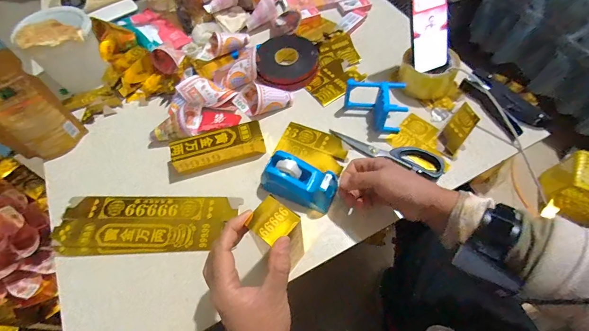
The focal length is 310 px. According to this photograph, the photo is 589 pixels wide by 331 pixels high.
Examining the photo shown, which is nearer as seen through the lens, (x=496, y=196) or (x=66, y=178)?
(x=66, y=178)

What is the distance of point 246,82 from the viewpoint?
60.2cm

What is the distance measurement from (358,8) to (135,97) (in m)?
0.520

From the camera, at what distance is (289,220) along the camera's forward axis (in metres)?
0.314

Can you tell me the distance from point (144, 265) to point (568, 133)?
1.308 m

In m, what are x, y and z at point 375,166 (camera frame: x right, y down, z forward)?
(0.110, 0.001, 0.418)

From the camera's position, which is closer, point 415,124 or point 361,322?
point 415,124

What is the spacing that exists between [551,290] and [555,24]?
100.6 cm

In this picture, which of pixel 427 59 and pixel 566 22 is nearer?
pixel 427 59

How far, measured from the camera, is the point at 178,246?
455 millimetres

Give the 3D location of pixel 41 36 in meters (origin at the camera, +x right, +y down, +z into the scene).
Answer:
(-0.421, -0.215, 0.516)

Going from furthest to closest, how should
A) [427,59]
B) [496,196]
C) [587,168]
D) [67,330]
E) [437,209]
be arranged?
[496,196] → [587,168] → [427,59] → [67,330] → [437,209]

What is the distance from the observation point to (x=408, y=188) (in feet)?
1.232

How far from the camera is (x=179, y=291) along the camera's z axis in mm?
425

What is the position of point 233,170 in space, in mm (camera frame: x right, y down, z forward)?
(-104, 9, 527)

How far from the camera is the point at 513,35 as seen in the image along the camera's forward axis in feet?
3.421

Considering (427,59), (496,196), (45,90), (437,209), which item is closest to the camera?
(437,209)

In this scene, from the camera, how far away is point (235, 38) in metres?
0.633

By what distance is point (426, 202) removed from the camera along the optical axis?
1.203 ft

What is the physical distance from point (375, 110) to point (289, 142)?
0.167 metres

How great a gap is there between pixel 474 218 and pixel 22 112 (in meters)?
0.641

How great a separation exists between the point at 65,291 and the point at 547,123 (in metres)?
1.404

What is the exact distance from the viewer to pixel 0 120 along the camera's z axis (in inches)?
18.07
